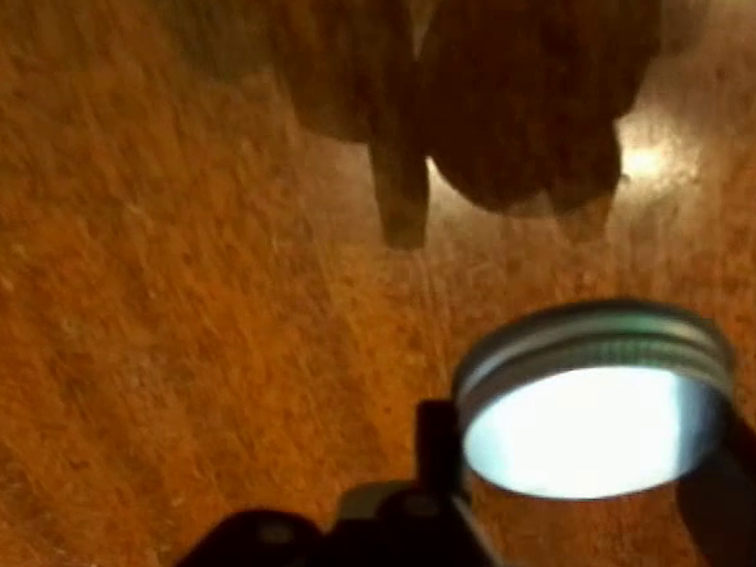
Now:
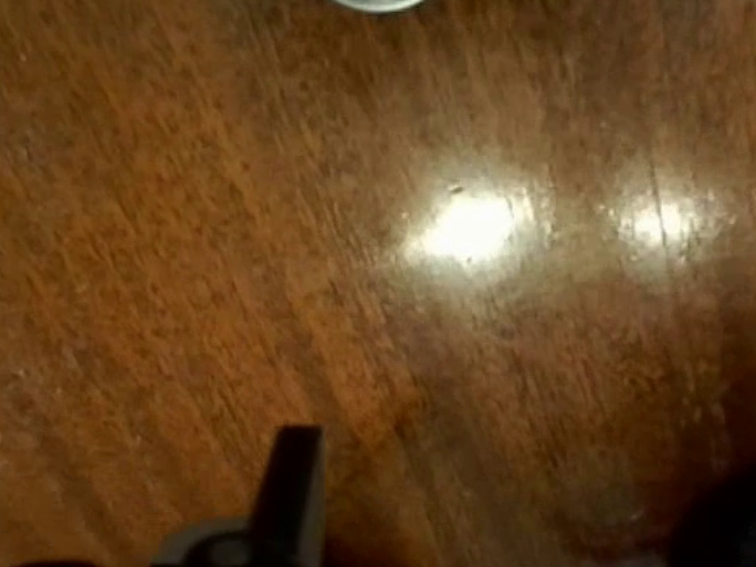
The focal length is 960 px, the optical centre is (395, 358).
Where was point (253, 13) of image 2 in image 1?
[433, 275]
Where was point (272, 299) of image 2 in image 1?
hidden
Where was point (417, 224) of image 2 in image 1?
hidden
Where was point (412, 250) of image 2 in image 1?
hidden
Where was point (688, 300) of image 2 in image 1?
out of view
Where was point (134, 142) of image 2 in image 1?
[266, 380]
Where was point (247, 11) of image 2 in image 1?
[428, 272]
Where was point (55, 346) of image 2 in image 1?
[137, 547]
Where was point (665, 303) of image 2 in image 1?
out of view
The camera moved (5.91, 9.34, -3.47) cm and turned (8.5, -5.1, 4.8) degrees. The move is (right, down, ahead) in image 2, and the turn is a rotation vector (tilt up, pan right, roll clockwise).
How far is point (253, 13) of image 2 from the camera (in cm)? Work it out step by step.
Match in image 1: (433, 275)
Lens distortion: small
Without the rotation = (433, 275) rotated by (-8.5, 5.1, -4.8) degrees = (518, 411)
Parallax in y = 411 - 13 = 398 px
Pixels from centre = 411 - 358 = 53 px
Depth = (focal length * move down - pixels from centre * move ahead) / parallax = (960 * 9.34 - 53 * (-3.47)) / 398 = (8966.4 - (-183.91)) / 398 = 9150.31 / 398 = 23.0 cm
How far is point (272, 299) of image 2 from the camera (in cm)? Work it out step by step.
Match in image 1: hidden, so can't triangulate
Depth ≈ 27.0 cm
